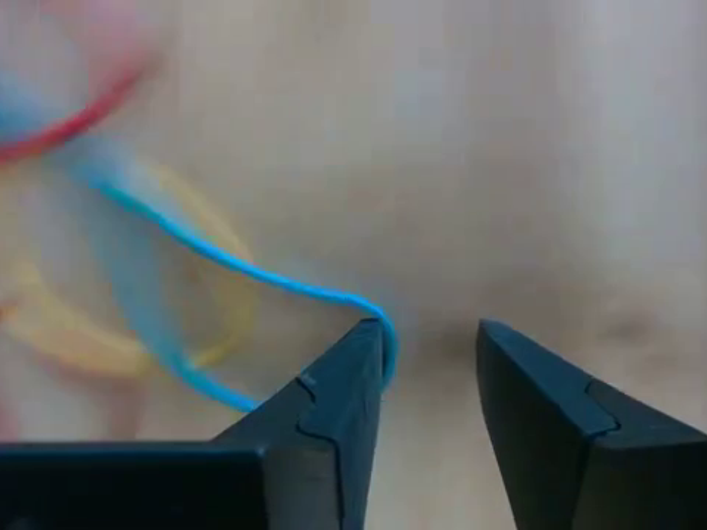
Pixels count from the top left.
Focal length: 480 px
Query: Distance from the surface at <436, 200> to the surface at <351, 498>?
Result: around 5.5cm
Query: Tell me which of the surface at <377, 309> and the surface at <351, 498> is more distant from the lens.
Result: the surface at <377, 309>
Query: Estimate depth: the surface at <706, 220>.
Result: around 9.2cm
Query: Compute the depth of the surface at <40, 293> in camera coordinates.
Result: around 9.7cm
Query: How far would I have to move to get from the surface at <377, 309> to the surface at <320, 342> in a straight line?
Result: around 1.3cm
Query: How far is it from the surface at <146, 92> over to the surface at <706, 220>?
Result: around 11.4cm
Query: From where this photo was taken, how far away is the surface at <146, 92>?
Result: around 9.4cm
